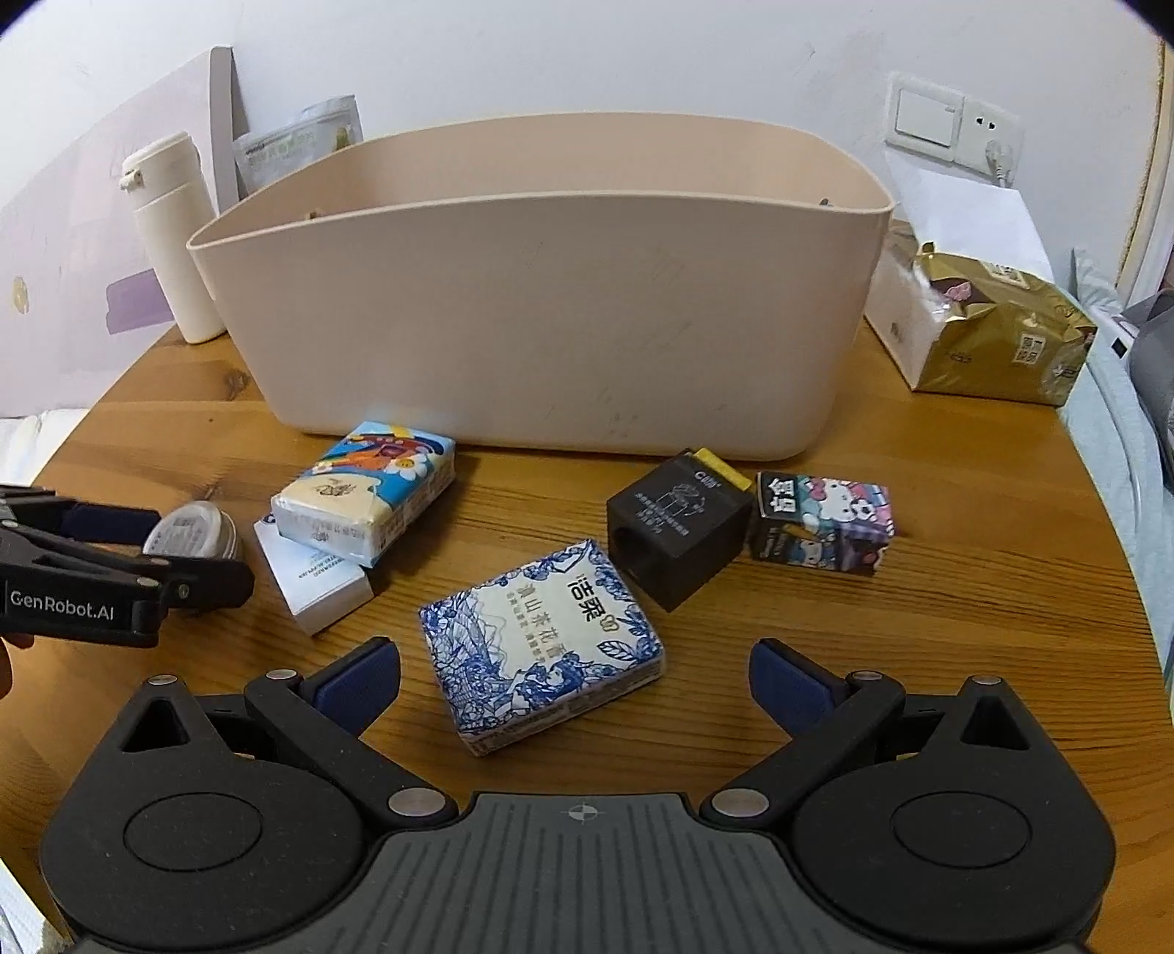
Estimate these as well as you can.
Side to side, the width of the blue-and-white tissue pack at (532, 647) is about 0.062 m.
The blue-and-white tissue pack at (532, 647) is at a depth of 0.153 m.
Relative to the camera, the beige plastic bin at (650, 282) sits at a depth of 0.154 m.
